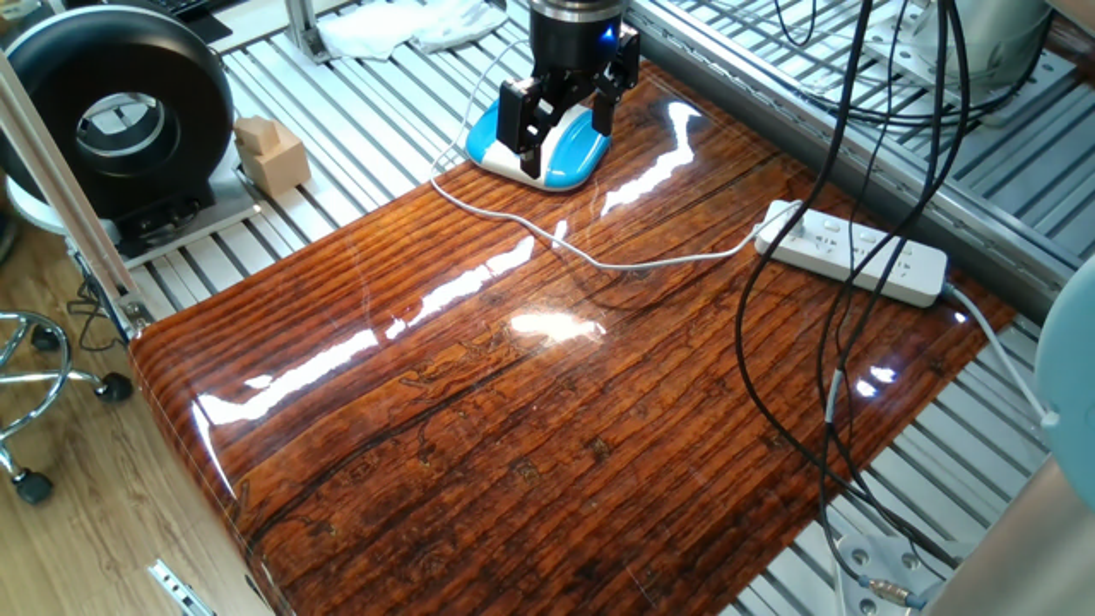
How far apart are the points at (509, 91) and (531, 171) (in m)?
0.09
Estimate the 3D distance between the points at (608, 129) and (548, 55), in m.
0.14
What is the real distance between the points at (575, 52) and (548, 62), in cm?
2.6
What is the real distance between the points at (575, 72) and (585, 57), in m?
0.04
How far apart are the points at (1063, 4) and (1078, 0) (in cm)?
1.2
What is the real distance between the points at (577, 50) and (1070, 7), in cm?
34.2
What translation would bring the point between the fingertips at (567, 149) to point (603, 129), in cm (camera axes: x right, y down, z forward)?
3.5, -2.2, 1.3
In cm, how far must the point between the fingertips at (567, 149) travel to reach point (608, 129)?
4.5
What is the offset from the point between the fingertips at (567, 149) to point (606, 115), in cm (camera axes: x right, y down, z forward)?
3.7, -3.2, -0.2
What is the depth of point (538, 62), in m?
0.64
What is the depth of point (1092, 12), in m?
0.35
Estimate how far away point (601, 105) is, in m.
0.74
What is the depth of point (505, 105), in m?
0.65
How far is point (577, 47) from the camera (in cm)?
61.7
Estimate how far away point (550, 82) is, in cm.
65.0
